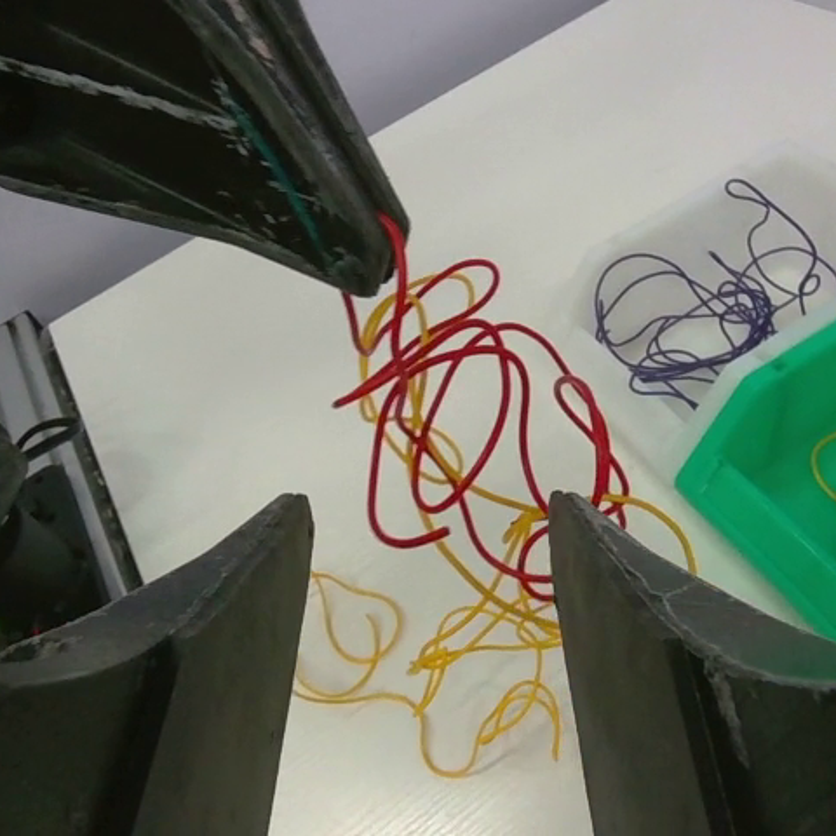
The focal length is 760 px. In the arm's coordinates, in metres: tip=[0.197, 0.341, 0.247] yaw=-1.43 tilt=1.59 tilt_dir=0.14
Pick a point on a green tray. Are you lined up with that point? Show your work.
Green tray: at (824, 384)
Where the gripper would land if lowered vertically: (563, 798)
Error right in the picture ~ 0.148 m
Error up in the picture ~ 0.161 m
Picture right, in the arm's axes = (cos(yaw), sin(yaw)) = (cos(-1.43), sin(-1.43)) = (0.140, -0.990)
Picture up, in the arm's axes = (-sin(yaw), cos(yaw)) = (0.990, 0.140)
Move = error right * picture right + error up * picture up = 0.148 * (0.140, -0.990) + 0.161 * (0.990, 0.140) = (0.180, -0.124) m
New position = tip + move = (0.197, 0.341) + (0.180, -0.124) = (0.377, 0.217) m
Length of the move = sqrt(0.180**2 + (-0.124)**2) = 0.219 m
Lined up (within 0.02 m)? 0.219 >= 0.02, so no
